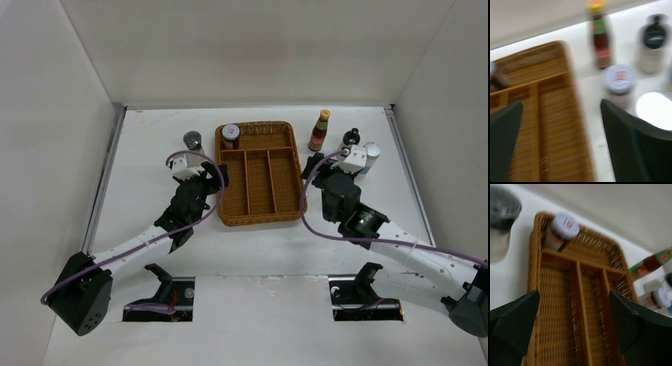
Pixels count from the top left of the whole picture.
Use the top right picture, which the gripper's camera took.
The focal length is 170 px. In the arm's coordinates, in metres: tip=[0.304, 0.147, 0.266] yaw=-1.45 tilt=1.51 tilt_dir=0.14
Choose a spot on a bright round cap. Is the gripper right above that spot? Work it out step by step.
Bright round cap: pixel (660, 110)
Where the gripper would land: (600, 159)
Offset right in the image ≈ 0.145 m
Offset up in the image ≈ 0.089 m
Image right, in the arm's axes = (cos(yaw), sin(yaw)) = (cos(-1.45), sin(-1.45)) = (0.121, -0.993)
Image up, in the arm's axes = (-sin(yaw), cos(yaw)) = (0.993, 0.121)
Move = offset right · image right + offset up · image up = 0.145 · (0.121, -0.993) + 0.089 · (0.993, 0.121) = (0.106, -0.133) m
Target = tip + move = (0.304, 0.147) + (0.106, -0.133) = (0.410, 0.014) m
Length of the move = √(0.106² + (-0.133)²) = 0.170 m
Lined up (within 0.02 m)? 0.170 ≥ 0.02, so no
